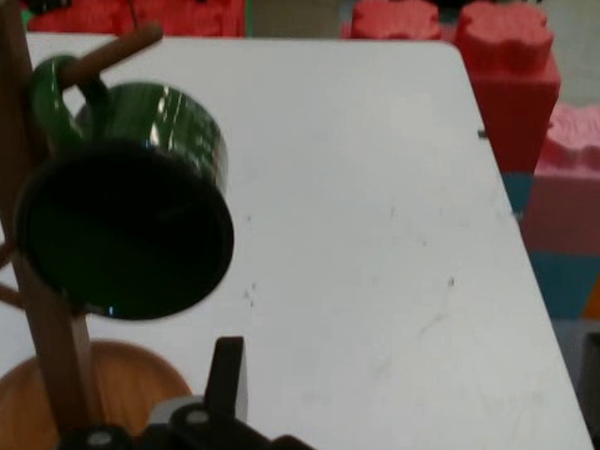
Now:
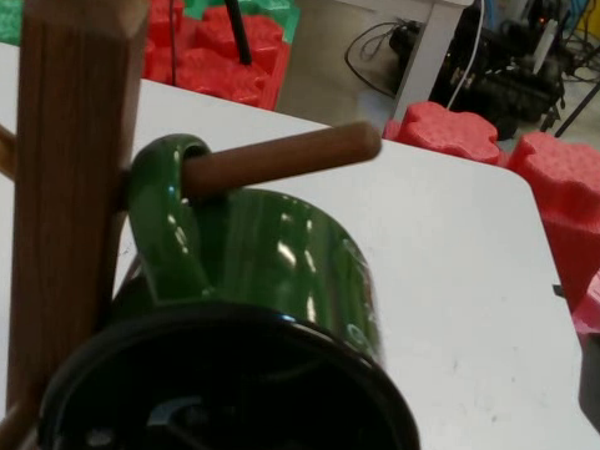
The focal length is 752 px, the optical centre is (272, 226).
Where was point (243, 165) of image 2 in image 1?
[88, 62]
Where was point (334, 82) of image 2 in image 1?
out of view
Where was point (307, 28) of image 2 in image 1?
out of view
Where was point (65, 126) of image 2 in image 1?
out of view
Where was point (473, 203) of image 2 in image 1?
[407, 78]
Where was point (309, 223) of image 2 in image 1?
[153, 93]
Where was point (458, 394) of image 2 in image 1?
[395, 229]
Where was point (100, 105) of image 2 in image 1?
out of view
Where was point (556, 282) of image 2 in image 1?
[481, 128]
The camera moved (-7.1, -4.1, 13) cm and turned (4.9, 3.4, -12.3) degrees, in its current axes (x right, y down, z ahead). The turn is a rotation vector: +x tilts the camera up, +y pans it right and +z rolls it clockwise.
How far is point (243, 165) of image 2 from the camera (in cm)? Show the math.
Same point in image 1: (88, 62)
Lens distortion: small
Without the rotation = (88, 62) rotated by (-4.9, -3.4, 12.3) degrees = (76, 86)
Parallax in x = 76 − 243 = -167 px
Pixels from centre = 76 − 272 = -196 px
Depth = (focal length × move right − pixels from centre × move ahead) / parallax = (752 × (-7.1) − (-196) × 13) / (-167) = (-5339.2 − (-2548)) / (-167) = -2791.2 / (-167) = 16.7 cm
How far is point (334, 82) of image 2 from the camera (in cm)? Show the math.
Same point in image 1: out of view, so can't triangulate
Depth ≈ 222.7 cm
